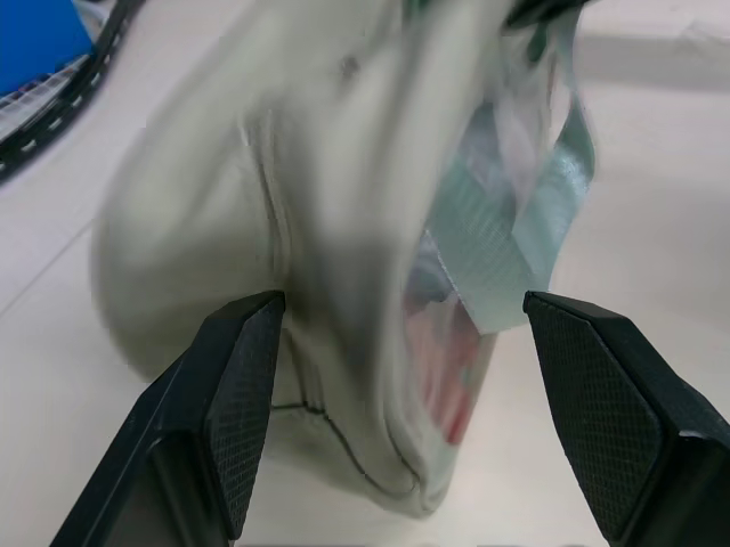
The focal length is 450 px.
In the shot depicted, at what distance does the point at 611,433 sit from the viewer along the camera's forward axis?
0.07 metres

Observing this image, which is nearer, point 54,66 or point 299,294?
point 299,294

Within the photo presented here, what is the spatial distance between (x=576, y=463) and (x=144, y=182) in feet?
0.34

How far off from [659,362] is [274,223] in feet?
0.24

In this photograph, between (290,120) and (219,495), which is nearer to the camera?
(219,495)

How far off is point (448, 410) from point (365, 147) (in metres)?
0.12

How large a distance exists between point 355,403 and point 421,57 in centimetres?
7.8

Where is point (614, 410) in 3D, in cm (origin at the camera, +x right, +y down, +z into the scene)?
(3.9, 2.1, 6.9)

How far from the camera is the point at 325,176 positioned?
0.09 metres

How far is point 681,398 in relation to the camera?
0.06 metres

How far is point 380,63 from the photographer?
0.10m

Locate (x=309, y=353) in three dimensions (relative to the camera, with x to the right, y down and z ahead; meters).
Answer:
(-0.013, 0.018, 0.104)

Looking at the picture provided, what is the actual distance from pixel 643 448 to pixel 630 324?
23mm

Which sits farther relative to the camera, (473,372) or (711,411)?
(473,372)

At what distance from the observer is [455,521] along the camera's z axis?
0.536 feet

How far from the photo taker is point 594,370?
75 mm

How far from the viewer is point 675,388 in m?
0.07

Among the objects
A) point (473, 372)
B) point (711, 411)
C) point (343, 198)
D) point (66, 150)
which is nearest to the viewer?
point (711, 411)

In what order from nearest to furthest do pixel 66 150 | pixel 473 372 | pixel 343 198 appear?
pixel 343 198 < pixel 473 372 < pixel 66 150

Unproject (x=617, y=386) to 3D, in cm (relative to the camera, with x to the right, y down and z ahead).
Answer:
(3.9, 1.7, 6.9)

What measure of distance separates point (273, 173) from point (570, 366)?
0.07 metres

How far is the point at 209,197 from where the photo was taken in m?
0.10

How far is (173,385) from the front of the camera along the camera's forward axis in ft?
0.21
